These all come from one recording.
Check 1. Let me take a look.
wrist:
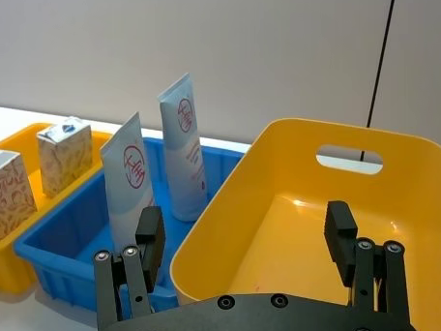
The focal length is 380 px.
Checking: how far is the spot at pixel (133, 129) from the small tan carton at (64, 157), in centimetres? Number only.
19.4
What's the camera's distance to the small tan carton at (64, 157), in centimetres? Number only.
46.9
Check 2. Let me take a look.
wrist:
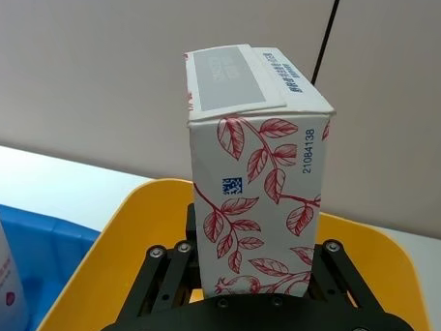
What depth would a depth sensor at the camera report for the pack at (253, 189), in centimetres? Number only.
10.4
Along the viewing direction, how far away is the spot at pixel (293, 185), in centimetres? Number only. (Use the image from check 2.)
10.5
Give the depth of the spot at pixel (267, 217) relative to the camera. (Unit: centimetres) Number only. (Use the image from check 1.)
46.2
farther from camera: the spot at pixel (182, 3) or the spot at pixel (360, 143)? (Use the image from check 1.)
spot at pixel (182, 3)
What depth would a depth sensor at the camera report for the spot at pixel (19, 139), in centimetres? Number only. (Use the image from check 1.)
53.1
